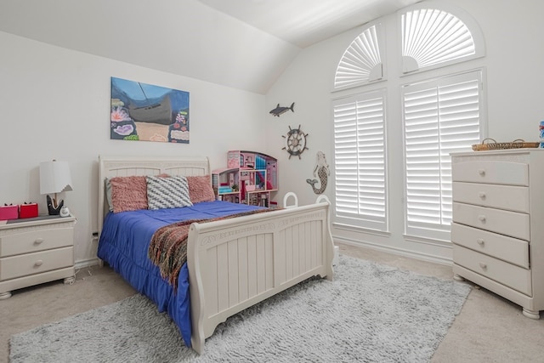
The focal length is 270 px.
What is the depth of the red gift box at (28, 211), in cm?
257.0
